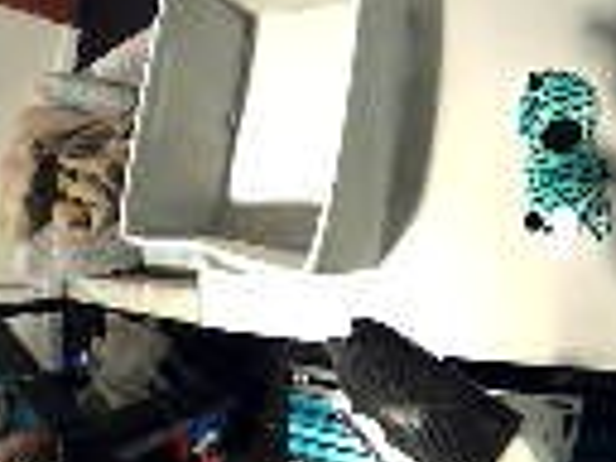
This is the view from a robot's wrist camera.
(1) Report the depth value at point [464, 199]. Give it in inches. Roughly is fine.
Solution: 14 inches
(2) How far is point [295, 180] located from point [141, 40] (inches)? Roughly is fine.
Solution: 32 inches
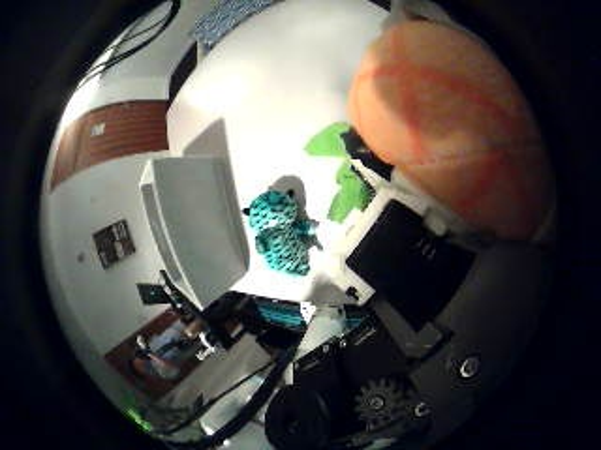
(3) Report the depth value at point [329, 117]. Give it in inches. Roughly is fine.
Solution: 7 inches
(4) How far is point [228, 265] located from point [344, 104] (inches)? Roughly is fine.
Solution: 16 inches
